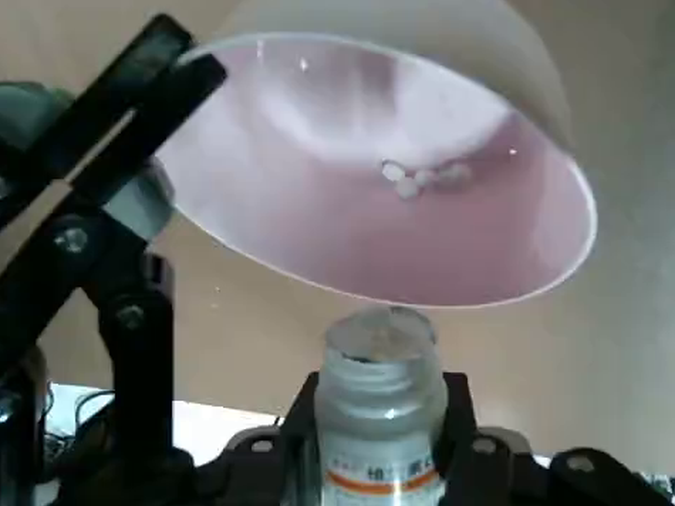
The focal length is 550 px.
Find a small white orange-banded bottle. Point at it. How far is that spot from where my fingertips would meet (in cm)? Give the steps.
Where the fingertips would meet: pixel (389, 400), depth ≈ 15.6 cm
Small white orange-banded bottle: pixel (380, 394), depth ≈ 11.9 cm
Forward = object depth − fingertip depth = 11.9 − 15.6 = -3.7 cm
Right of the fingertips ≈ 0.0 cm
Down from the fingertips ≈ -1.3 cm
Distance = √(forward² + right² + down²) = √((-3.7)² + 0.0² + (-1.3)²) = 3.9 cm
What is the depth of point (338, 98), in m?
0.183
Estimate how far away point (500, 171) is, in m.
0.184
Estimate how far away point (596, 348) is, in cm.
44.4
